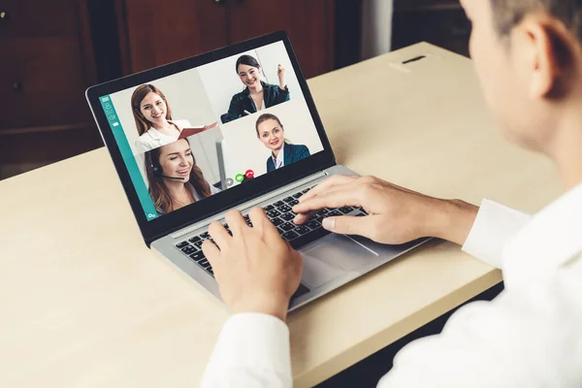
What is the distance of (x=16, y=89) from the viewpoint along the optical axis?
7.84ft

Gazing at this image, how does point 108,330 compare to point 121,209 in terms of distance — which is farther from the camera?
point 121,209

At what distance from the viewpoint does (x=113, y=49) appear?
2447mm

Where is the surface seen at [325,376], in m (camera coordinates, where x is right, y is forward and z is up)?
(0.04, 0.77, -0.21)

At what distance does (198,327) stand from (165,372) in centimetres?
8

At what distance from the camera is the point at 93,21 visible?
237cm

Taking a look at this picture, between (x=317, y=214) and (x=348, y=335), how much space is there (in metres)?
0.24

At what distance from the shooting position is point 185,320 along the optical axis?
2.69ft

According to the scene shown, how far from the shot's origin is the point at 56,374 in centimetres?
75

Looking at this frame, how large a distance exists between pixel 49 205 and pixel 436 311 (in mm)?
604

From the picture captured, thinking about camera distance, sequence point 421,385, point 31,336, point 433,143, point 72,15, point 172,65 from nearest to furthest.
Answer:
point 421,385, point 31,336, point 172,65, point 433,143, point 72,15

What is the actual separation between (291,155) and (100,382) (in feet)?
1.57

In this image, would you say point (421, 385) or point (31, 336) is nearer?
point (421, 385)

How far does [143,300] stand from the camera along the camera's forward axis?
33.6 inches

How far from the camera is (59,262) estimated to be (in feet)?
3.05

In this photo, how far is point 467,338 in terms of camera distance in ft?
1.96

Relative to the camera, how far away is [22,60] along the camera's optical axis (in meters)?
2.35

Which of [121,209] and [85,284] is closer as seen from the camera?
[85,284]

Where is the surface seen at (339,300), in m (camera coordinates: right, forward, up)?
(0.06, 0.84, -0.13)

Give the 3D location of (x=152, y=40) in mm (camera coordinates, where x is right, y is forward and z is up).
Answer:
(-486, 2420, 541)

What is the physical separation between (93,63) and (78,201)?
145 cm

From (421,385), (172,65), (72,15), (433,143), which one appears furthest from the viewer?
(72,15)

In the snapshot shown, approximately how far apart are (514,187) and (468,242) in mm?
204
